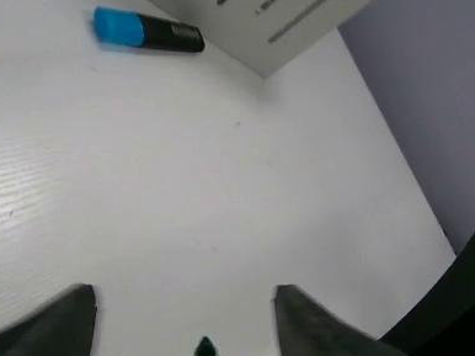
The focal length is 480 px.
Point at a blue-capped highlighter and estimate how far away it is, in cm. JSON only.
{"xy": [122, 27], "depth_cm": 34.4}
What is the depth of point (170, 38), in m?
0.378
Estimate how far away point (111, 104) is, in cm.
33.4
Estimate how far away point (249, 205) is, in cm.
39.7
